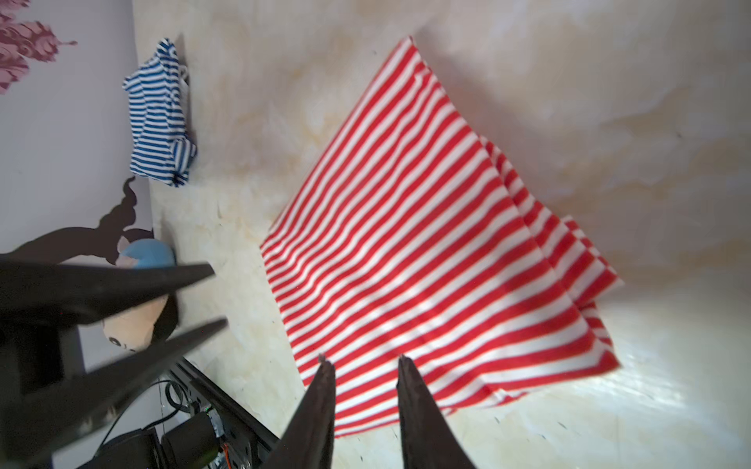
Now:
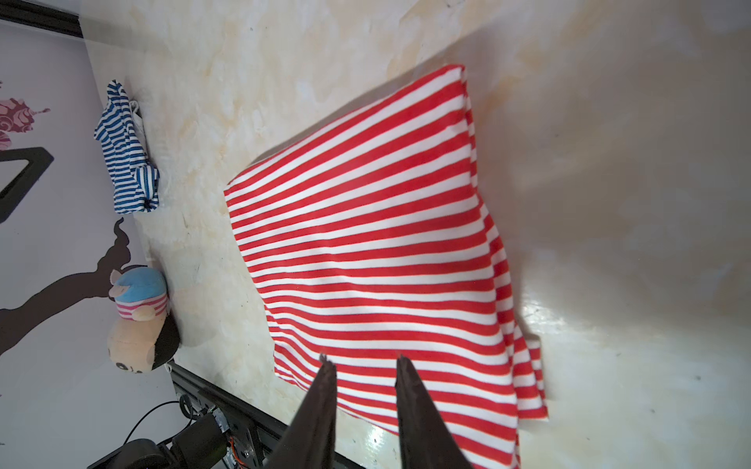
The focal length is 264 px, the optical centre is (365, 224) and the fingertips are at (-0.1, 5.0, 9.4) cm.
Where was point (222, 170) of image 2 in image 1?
[288, 181]
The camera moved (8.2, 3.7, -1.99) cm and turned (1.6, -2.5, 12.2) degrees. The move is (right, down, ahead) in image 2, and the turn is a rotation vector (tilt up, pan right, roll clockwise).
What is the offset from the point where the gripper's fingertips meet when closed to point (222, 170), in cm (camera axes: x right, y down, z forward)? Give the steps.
Same point in image 1: (288, 181)
Lens distortion: small
Without the rotation = (288, 181) rotated by (-1.6, 2.5, -12.2) degrees = (294, 205)
Parallax in x = 294 - 222 = 72 px
Pixels from centre = 294 - 365 = -71 px
Depth = (focal length × move right - pixels from centre × move ahead) / parallax = (264 × 8.2 - (-71) × (-1.99)) / 72 = (2164.8 - 141.29) / 72 = 2023.51 / 72 = 28.1 cm
Right of the camera ≈ -15.2 cm
Down from the camera ≈ -5.4 cm
From the fingertips = (right, down, depth) - fingertips = (-15.2, -5.4, 28.1) - (-0.1, 5.0, 9.4) = (-15.1, -10.4, 18.7) cm
Between the fingers? no
